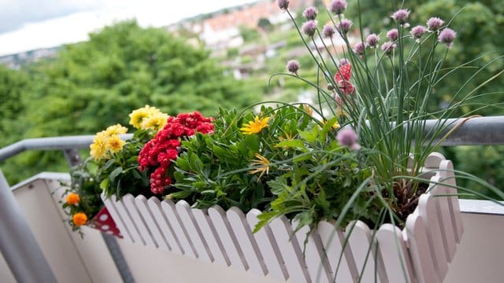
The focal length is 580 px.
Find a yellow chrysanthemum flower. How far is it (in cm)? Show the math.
Location: (142, 115)
Endpoints: (129, 123), (156, 108)
Apparent size = sqrt((156 - 129)^2 + (123 - 108)^2) = 31 px
Physical size: about 7.4 cm
Distance from the camera = focal length * physical size / apparent size = 580 * 7.4 / 31 = 138.5 cm
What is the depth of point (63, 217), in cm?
196.6
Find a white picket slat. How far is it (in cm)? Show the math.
Location: (444, 217)
Endpoints: (435, 175), (450, 261)
Apparent size = sqrt((450 - 435)^2 + (261 - 175)^2) = 87 px
Physical size: about 14.2 cm
Distance from the camera = focal length * physical size / apparent size = 580 * 14.2 / 87 = 94.7 cm
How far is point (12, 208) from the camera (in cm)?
163.9
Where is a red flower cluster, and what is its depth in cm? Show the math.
Location: (170, 146)
Endpoints: (150, 189), (197, 112)
Apparent size = sqrt((197 - 150)^2 + (189 - 112)^2) = 90 px
Physical size: about 18.7 cm
Distance from the camera = focal length * physical size / apparent size = 580 * 18.7 / 90 = 120.5 cm
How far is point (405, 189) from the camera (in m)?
0.95
